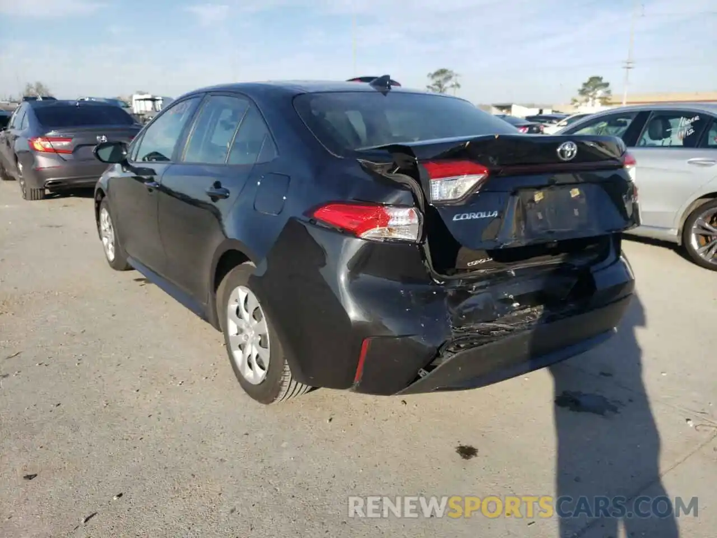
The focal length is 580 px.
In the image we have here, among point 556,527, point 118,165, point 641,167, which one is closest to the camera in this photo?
point 556,527

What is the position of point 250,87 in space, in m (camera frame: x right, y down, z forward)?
(-0.62, -1.03, 3.31)

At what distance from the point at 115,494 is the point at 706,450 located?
267cm

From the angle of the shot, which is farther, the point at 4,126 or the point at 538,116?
the point at 538,116

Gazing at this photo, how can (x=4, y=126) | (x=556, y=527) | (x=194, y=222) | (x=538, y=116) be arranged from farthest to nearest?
(x=538, y=116) > (x=4, y=126) > (x=194, y=222) > (x=556, y=527)

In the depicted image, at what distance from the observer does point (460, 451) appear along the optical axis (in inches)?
108

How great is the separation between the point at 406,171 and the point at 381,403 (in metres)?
1.39

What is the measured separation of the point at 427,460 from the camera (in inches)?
105

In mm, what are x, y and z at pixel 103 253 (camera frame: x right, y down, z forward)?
(-2739, -172, 6270)

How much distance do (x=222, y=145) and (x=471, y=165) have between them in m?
1.62

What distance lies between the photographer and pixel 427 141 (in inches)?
98.1

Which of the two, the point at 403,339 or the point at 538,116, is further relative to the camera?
the point at 538,116

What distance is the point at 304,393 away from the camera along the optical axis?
120 inches

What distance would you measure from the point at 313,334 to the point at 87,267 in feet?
13.4

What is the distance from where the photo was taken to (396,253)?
7.72 ft

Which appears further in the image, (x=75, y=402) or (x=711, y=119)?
(x=711, y=119)

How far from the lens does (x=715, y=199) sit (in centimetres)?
557

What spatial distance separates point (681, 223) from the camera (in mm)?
5848

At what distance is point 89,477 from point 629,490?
2.32 meters

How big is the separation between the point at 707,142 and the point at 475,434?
4.44 metres

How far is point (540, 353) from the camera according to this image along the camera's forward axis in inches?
106

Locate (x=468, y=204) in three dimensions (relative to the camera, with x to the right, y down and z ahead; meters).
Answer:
(0.45, -0.26, 2.38)

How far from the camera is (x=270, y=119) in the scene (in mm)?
2957
